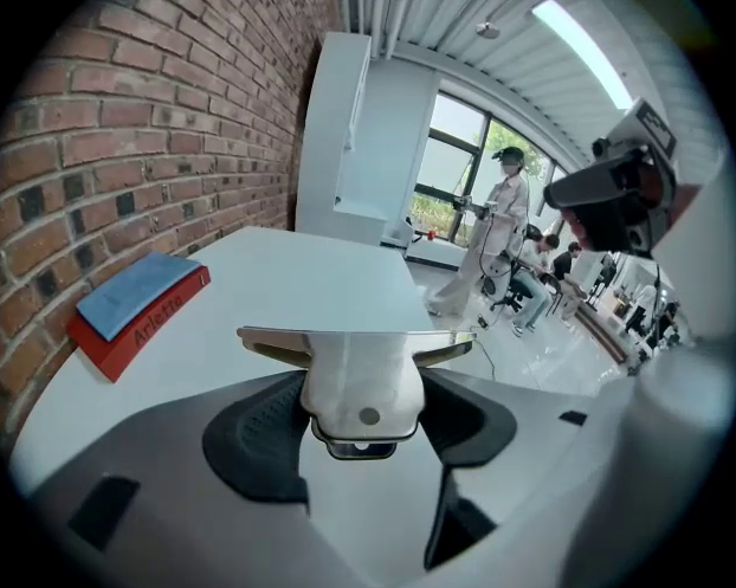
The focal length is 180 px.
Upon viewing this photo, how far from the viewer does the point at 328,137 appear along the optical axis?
782mm

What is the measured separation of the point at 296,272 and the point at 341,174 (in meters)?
1.534

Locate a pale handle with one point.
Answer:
[356,374]

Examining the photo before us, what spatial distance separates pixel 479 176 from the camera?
7.368ft

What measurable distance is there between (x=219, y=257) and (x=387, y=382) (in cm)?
50.7

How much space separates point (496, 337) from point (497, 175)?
2.673 m

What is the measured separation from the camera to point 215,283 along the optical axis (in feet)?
0.960

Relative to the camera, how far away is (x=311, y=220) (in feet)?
3.423

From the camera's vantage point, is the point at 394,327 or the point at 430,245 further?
the point at 430,245

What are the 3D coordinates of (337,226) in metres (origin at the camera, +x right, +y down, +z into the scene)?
(-0.193, -0.431, 1.082)

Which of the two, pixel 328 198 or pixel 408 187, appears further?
pixel 408 187

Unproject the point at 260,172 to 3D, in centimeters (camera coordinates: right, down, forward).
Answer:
(-46.6, -52.8, 60.8)

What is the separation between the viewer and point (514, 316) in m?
1.684

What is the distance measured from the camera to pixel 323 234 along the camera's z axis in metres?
1.101

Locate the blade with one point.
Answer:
(355, 338)

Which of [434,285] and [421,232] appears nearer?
[434,285]

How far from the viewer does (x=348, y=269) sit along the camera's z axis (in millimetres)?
451

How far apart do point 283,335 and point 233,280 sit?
0.316 metres

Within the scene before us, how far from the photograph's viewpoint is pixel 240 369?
18.2 cm

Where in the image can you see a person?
(504, 227)
